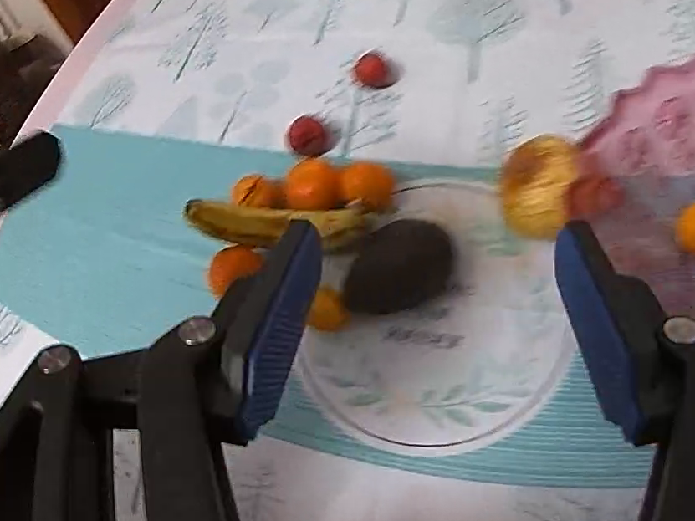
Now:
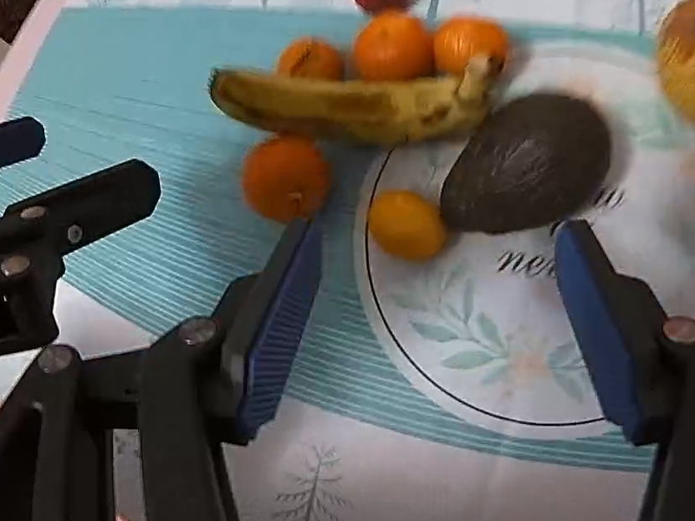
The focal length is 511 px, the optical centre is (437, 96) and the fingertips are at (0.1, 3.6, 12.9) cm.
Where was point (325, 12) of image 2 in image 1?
[266, 151]
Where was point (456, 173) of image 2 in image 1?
[351, 274]
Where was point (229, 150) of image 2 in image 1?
[198, 254]
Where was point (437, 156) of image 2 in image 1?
[339, 262]
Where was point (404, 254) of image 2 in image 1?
[318, 325]
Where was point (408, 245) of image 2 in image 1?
[320, 319]
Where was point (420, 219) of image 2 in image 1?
[328, 302]
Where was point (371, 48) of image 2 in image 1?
[296, 185]
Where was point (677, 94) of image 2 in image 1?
[510, 216]
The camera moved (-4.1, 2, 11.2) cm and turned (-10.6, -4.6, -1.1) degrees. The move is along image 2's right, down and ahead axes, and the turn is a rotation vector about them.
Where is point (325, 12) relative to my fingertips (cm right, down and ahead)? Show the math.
Match in image 1: (266, 151)
Lens distortion: too large to triangulate
Estimated depth ≈ 33.2 cm
Right of the camera ≈ -7.5 cm
Down from the camera ≈ -5.5 cm
Offset = (right, down, depth) − fingertips = (-7.5, -5.5, 33.2) − (0.1, 3.6, 12.9) = (-7.6, -9.1, 20.3) cm
Is that point where the fingertips would close? no
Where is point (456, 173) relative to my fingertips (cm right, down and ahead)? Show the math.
Match in image 1: (351, 274)
Lens distortion: too large to triangulate
Estimated depth ≈ 21.9 cm
Right of the camera = (x − centre x) × depth / focal length = (456 − 437) × 21.9 / 511 = 0.8 cm
Down from the camera = (y − centre y) × depth / focal length = (173 − 96) × 21.9 / 511 = 3.3 cm
Offset = (right, down, depth) − fingertips = (0.8, 3.3, 21.9) − (0.1, 3.6, 12.9) = (0.7, -0.3, 9.0) cm
Is that point where the fingertips would close? no
